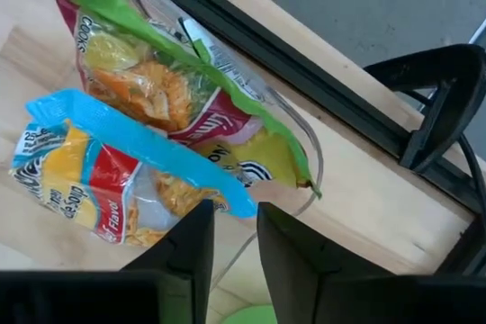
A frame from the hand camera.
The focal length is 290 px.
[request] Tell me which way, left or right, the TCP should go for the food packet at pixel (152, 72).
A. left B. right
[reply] A. left
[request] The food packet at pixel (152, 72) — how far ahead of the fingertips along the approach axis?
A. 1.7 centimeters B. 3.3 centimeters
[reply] A. 1.7 centimeters
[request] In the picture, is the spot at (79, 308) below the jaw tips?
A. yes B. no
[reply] A. yes
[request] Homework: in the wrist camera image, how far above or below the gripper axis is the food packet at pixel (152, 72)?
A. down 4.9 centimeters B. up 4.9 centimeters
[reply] B. up 4.9 centimeters
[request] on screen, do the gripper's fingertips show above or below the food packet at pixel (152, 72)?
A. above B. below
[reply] B. below
